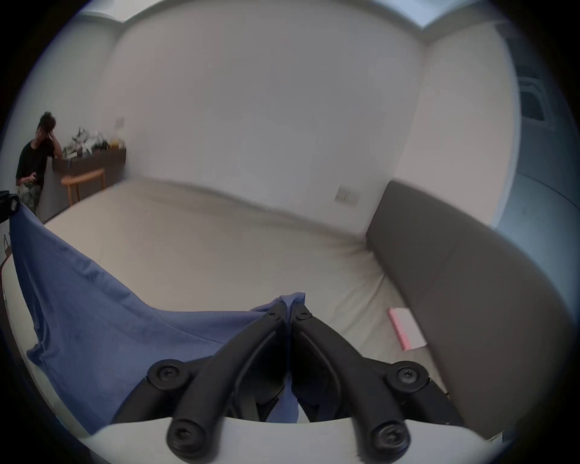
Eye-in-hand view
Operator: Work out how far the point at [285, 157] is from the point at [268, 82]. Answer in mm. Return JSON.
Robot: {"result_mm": 549}
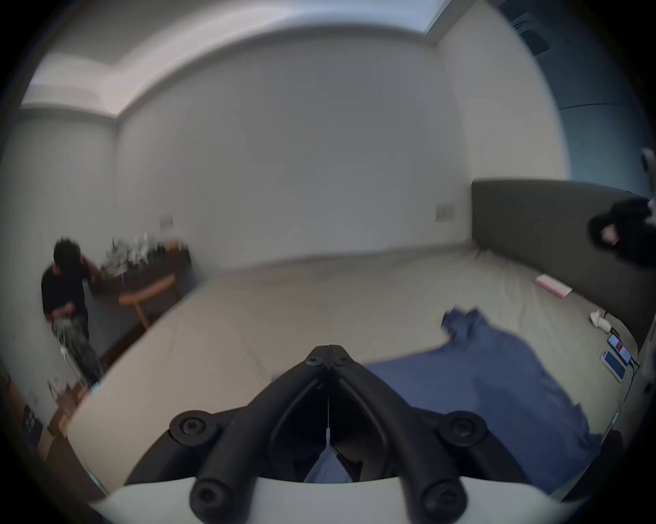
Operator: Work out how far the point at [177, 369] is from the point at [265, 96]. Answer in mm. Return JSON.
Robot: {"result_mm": 1537}
